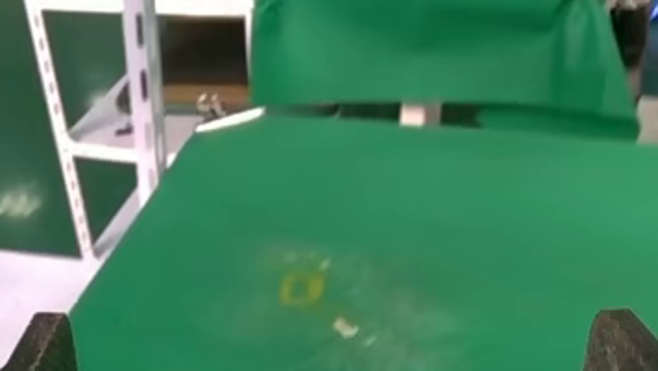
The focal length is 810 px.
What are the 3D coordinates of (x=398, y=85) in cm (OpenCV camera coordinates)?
(11.5, -16.6, 141.4)

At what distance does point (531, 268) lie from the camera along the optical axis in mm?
658

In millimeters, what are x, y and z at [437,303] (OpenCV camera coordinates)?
(82, 91, 616)

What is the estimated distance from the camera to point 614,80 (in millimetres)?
1438

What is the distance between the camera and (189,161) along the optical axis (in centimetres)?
77.4

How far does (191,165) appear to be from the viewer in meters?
0.765

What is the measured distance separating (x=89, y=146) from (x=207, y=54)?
378 mm

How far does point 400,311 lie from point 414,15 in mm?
832

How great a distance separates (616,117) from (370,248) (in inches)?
36.39

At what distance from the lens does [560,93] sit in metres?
1.469

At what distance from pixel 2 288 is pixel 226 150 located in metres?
0.289

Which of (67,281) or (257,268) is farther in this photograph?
(67,281)

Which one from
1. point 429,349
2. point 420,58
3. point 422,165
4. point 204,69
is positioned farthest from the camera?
point 204,69

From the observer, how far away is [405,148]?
31.70 inches

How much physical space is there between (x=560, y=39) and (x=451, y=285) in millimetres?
922

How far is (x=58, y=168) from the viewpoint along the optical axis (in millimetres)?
2528

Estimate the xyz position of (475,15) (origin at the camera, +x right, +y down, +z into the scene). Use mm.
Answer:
(235, -272, 1370)

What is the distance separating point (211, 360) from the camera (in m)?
0.556

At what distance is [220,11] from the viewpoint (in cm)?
167.4

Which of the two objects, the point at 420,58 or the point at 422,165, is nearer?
the point at 422,165

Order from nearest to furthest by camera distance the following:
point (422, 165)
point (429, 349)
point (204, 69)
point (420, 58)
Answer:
1. point (429, 349)
2. point (422, 165)
3. point (420, 58)
4. point (204, 69)

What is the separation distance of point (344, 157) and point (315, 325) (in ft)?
0.779

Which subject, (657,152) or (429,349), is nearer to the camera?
(429,349)
